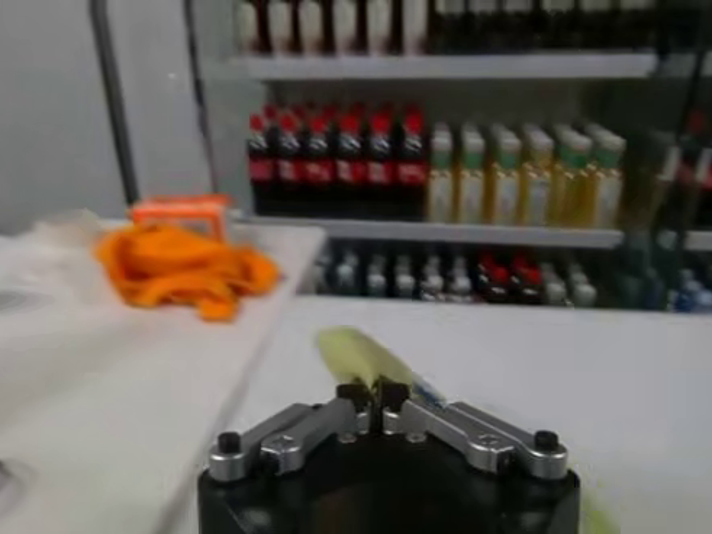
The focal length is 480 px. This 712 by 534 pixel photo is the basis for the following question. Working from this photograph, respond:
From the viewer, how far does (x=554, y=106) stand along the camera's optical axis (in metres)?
1.285

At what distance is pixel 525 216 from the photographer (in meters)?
1.113

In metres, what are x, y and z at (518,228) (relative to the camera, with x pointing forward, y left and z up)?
(1.106, -0.371, 0.088)

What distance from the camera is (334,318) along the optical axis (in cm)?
61.2

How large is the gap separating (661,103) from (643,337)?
61.2 cm

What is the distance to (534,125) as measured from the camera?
3.885 ft

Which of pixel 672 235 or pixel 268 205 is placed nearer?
pixel 672 235

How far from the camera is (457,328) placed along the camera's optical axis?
588 mm

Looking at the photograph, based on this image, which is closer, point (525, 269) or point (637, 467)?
point (637, 467)

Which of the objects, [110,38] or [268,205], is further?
[110,38]

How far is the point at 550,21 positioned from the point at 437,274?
0.607m

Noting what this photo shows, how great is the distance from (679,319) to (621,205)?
555mm

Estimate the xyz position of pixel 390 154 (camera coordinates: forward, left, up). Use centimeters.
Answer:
(110.0, -7.9, 25.6)

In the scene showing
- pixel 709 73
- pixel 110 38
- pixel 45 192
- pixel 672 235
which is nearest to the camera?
pixel 709 73

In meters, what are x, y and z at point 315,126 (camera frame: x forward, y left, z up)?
(1.113, 0.095, 0.324)

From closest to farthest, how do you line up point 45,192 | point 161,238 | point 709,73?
point 161,238 → point 709,73 → point 45,192

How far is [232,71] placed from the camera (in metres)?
1.090

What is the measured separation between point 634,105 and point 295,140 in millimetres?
749

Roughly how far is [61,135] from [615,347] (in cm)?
196.4

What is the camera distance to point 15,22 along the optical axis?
5.397 ft

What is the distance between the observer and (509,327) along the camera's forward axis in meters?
0.590

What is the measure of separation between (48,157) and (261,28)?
4.086ft

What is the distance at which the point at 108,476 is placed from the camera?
15.08 inches
